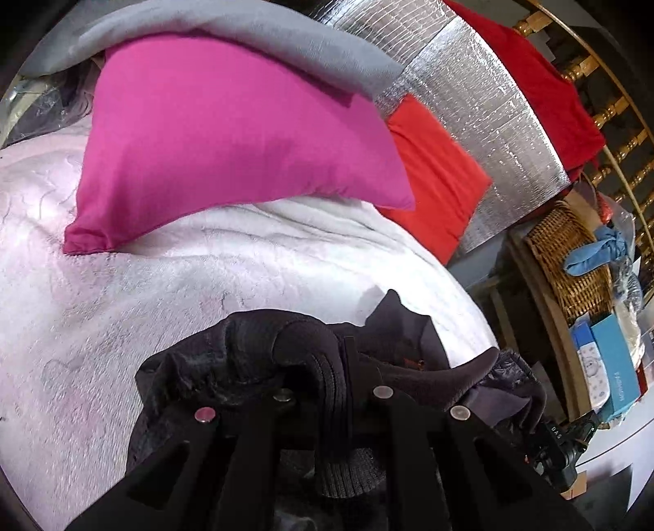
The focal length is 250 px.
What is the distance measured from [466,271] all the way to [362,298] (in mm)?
914

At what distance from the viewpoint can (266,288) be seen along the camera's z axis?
0.723 ft

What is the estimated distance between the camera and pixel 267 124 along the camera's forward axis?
0.496 feet

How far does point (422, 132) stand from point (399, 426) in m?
0.727

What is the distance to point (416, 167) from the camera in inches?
22.56

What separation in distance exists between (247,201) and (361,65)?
0.151 m

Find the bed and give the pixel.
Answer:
(101, 306)

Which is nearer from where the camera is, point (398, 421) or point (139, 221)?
point (398, 421)

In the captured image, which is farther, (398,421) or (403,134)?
(403,134)

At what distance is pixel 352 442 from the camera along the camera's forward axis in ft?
0.214

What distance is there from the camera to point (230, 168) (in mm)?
156

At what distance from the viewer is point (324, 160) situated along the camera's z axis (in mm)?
197

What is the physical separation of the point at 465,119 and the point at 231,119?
76.4cm

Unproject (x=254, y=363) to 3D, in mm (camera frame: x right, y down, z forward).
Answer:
(-33, 37, 106)

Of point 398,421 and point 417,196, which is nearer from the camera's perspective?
point 398,421

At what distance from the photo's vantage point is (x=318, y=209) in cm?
31.8

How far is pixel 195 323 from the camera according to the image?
0.161 m

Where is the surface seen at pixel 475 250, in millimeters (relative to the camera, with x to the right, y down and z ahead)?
(622, -126, 921)
